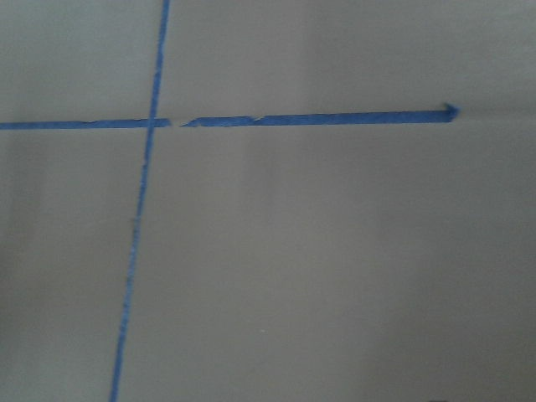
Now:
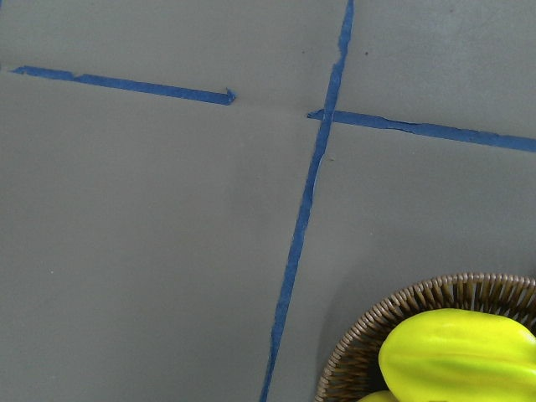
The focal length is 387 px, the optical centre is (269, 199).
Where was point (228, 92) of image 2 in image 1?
[448, 107]
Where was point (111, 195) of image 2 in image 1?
[320, 241]
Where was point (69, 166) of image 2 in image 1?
[264, 215]
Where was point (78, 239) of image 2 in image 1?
[288, 293]
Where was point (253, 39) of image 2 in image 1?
[468, 43]
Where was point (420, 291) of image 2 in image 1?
out of view
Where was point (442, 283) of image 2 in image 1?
out of view
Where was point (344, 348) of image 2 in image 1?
out of view
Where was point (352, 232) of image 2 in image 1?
out of view
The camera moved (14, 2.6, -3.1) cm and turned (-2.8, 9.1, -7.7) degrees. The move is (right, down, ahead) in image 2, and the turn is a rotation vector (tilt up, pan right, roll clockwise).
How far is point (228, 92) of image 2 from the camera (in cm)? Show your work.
Same point in image 1: (448, 107)
Lens distortion: small
Without the rotation = (448, 107) rotated by (2.8, -9.1, 7.7) degrees = (391, 113)
Disparity in x = 391 - 228 = 163 px
Pixels from centre = 391 - 269 = 122 px
Depth = (focal length × move right - pixels from centre × move ahead) / disparity = (387 × 14 - 122 × (-3.1)) / 163 = (5418 - (-378.2)) / 163 = 5796.2 / 163 = 35.6 cm
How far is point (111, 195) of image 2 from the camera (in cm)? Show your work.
Same point in image 1: (320, 241)
Lens distortion: small
Without the rotation = (320, 241) rotated by (2.8, -9.1, 7.7) degrees = (254, 224)
Disparity in x = 254 - 111 = 143 px
Pixels from centre = 254 - 269 = -15 px
Depth = (focal length × move right - pixels from centre × move ahead) / disparity = (387 × 14 - (-15) × (-3.1)) / 143 = (5418 - 46.5) / 143 = 5371.5 / 143 = 37.6 cm
